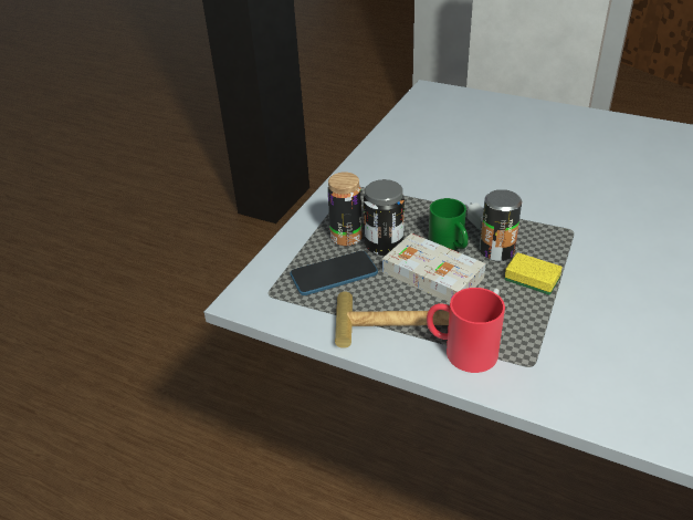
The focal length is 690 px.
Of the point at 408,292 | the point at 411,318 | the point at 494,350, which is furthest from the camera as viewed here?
the point at 408,292

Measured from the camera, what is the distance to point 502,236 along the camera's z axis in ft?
4.117

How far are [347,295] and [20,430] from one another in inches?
53.92

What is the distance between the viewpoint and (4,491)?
189.8 cm

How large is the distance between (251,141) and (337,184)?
141.8 cm

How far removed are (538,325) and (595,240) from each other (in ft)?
0.911

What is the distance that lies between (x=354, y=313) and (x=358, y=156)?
0.562 meters

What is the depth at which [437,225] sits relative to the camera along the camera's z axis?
129.8 cm

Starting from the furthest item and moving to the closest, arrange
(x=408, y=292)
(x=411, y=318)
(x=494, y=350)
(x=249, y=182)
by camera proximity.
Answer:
1. (x=249, y=182)
2. (x=408, y=292)
3. (x=411, y=318)
4. (x=494, y=350)

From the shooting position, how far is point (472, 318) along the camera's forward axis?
44.11 inches

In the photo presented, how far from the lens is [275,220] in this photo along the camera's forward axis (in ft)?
9.228

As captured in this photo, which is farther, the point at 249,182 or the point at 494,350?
the point at 249,182

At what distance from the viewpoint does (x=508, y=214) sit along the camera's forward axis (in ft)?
4.018

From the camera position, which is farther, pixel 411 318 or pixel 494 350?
pixel 411 318

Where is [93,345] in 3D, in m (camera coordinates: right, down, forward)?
(-0.849, 0.287, 2.324)

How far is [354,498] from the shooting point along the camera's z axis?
6.036 ft

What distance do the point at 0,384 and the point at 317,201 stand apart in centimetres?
137.1

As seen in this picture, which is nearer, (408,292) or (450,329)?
(450,329)

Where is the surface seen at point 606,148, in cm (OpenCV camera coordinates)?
(60.0, -25.7, 160.1)

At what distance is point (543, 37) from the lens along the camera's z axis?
7.408 ft

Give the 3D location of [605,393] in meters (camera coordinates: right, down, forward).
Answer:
(0.390, 0.201, 1.046)

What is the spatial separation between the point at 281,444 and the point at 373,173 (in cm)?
87.4

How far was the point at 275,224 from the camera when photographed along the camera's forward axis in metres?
2.828
